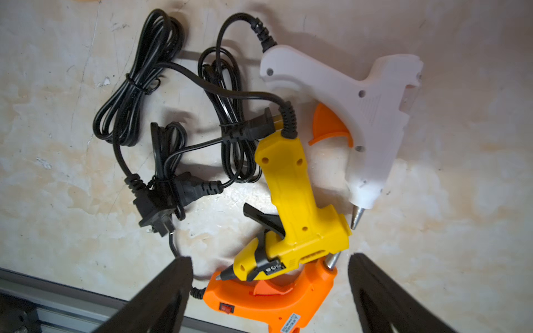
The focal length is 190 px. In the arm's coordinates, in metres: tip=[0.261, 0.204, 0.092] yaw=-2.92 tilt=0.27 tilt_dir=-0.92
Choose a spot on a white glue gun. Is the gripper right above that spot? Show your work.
White glue gun: at (365, 102)
Where the gripper would land: (276, 217)
Offset right in the image ≈ 0.061 m
Offset up in the image ≈ 0.083 m
Image right, in the arm's axes = (cos(yaw), sin(yaw)) = (cos(-2.92), sin(-2.92)) = (-0.976, -0.220)
Image up, in the arm's axes = (-sin(yaw), cos(yaw)) = (0.220, -0.976)
Move = offset right · image right + offset up · image up = 0.061 · (-0.976, -0.220) + 0.083 · (0.220, -0.976) = (-0.041, -0.094) m
Target = tip + move = (0.261, 0.204) + (-0.041, -0.094) = (0.220, 0.110) m
Length of the move = √((-0.041)² + (-0.094)²) = 0.103 m
Lined up (within 0.02 m)? 0.103 ≥ 0.02, so no
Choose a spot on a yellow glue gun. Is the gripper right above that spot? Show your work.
Yellow glue gun: at (309, 231)
Where the gripper would land: (276, 217)
Offset right in the image ≈ 0.027 m
Offset up in the image ≈ -0.011 m
Image right, in the arm's axes = (cos(yaw), sin(yaw)) = (cos(-2.92), sin(-2.92)) = (-0.976, -0.220)
Image up, in the arm's axes = (-sin(yaw), cos(yaw)) = (0.220, -0.976)
Move = offset right · image right + offset up · image up = 0.027 · (-0.976, -0.220) + (-0.011) · (0.220, -0.976) = (-0.029, 0.005) m
Target = tip + move = (0.261, 0.204) + (-0.029, 0.005) = (0.232, 0.209) m
Length of the move = √((-0.029)² + 0.005²) = 0.029 m
Lined up (within 0.02 m)? 0.029 ≥ 0.02, so no
